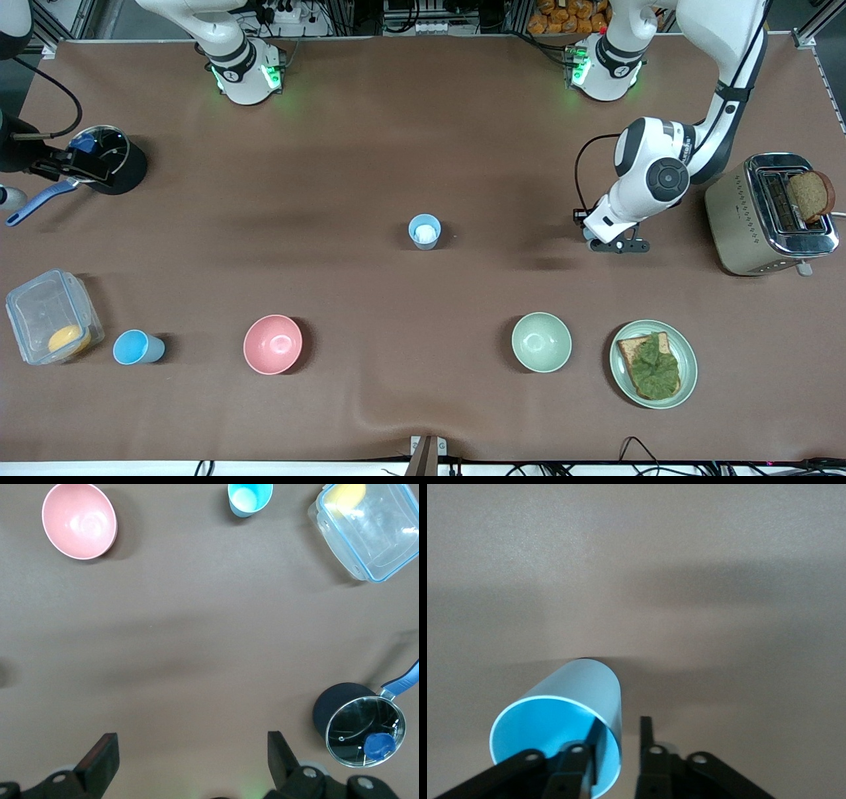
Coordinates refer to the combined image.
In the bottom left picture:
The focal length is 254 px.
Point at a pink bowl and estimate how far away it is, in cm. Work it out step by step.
Location: (80, 521)
Opposite edges: (42, 521), (116, 521)
Apparent span = 116 - 42 = 74 px
Real span ≈ 13.5 cm
Depth = focal length · real span / apparent span = 254 · 13.5 / 74 = 46.3 cm
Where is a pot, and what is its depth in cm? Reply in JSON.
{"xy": [356, 724], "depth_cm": 59.0}
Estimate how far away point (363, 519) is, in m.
0.456
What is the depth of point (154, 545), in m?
0.523
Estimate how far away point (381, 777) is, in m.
0.663
